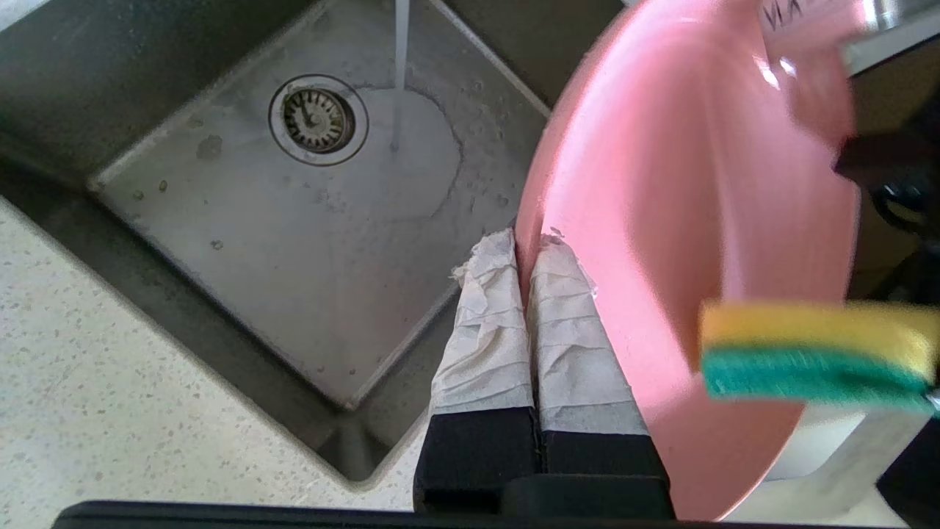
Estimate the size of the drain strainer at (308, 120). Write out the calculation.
Actual size ≈ 11.6 cm
Opposite edges: (269, 120), (367, 120)
Size in the image = 367 − 269 = 98 px
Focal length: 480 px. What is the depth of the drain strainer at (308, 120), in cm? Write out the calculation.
Depth = focal length × actual size / size in the image = 480 × 11.6 / 98 = 56.8 cm
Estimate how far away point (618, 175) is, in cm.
18.8
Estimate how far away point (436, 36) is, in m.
0.648
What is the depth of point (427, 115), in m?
0.631
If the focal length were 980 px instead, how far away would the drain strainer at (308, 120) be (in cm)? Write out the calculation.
Depth = focal length × actual size / size in the image = 980 × 11.6 / 98 = 116.0 cm
